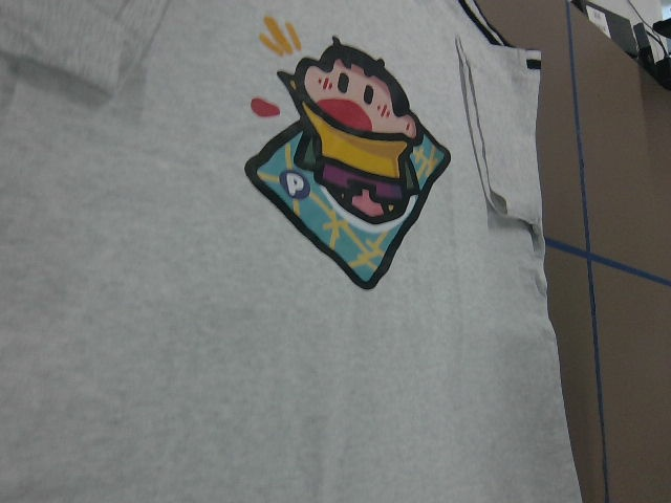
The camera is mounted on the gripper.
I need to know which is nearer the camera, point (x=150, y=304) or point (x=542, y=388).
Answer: point (x=150, y=304)
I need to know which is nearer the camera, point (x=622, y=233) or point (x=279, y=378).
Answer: point (x=279, y=378)
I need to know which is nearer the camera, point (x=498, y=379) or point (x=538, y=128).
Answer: point (x=498, y=379)
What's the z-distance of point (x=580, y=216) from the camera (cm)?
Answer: 60.5
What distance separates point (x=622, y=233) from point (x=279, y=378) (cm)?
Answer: 57.2
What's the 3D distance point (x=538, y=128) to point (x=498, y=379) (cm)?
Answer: 29.6
